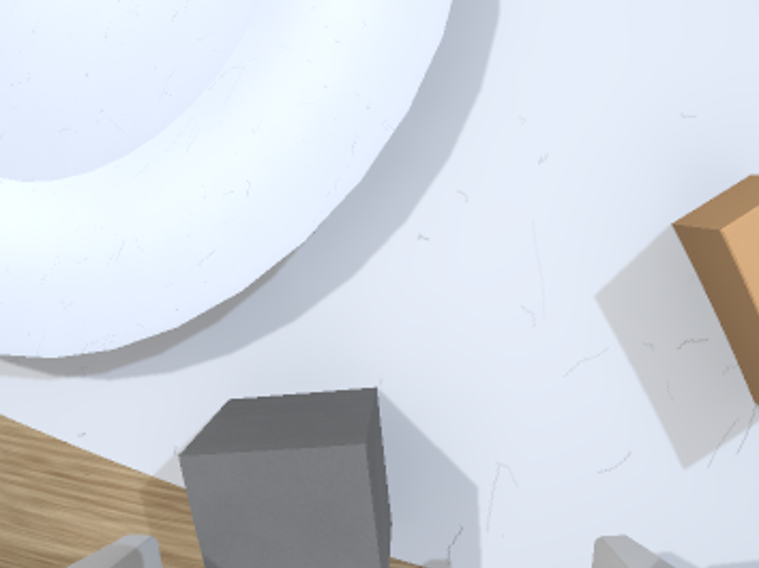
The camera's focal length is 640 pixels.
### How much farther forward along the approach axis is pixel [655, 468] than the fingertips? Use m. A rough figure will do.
0.05 meters

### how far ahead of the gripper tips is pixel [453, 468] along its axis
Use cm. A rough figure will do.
5 centimeters

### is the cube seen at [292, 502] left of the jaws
yes

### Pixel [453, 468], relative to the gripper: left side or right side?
right

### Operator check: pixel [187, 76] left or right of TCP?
left

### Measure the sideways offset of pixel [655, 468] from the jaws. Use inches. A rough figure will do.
3 inches right

